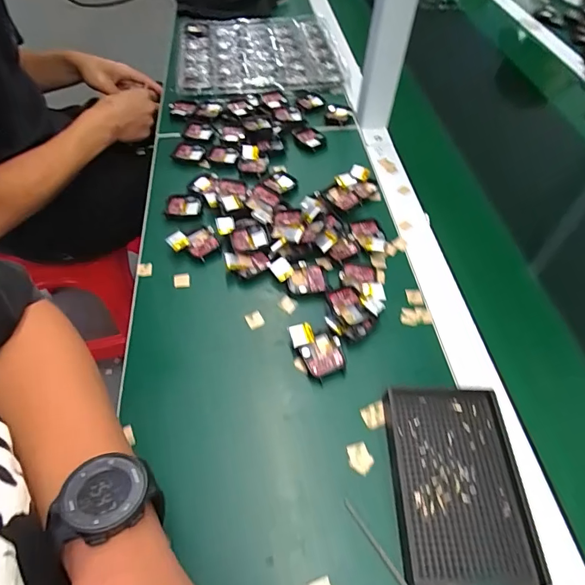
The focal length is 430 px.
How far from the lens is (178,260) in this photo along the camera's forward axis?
47.1cm

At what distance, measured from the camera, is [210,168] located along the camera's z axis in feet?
1.859

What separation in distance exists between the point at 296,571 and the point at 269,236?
0.309 metres

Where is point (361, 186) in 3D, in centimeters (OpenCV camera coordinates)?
(8.8, -13.7, 54.0)

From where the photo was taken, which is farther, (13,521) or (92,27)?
(92,27)

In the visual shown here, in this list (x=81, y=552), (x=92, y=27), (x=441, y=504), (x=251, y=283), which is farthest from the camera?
(x=92, y=27)

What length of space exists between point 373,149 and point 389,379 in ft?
1.153

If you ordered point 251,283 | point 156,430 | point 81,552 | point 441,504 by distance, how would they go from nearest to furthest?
point 81,552 < point 441,504 < point 156,430 < point 251,283

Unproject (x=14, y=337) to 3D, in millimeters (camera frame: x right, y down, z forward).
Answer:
(-190, 31, 293)

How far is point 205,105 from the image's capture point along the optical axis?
2.105 ft

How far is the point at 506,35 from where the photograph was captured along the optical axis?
144.5cm

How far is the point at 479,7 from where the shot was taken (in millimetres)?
1402

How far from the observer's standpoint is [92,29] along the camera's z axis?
905 mm

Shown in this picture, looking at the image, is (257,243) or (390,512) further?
(257,243)

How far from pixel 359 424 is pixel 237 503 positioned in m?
0.115

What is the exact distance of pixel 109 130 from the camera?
25.90 inches

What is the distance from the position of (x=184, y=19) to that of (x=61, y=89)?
10.94 inches

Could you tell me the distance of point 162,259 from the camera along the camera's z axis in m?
0.473

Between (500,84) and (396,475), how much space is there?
1607 millimetres

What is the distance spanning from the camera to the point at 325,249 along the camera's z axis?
455 millimetres

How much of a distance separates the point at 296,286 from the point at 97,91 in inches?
25.03

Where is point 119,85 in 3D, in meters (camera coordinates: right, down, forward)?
(-0.322, -0.386, 0.771)
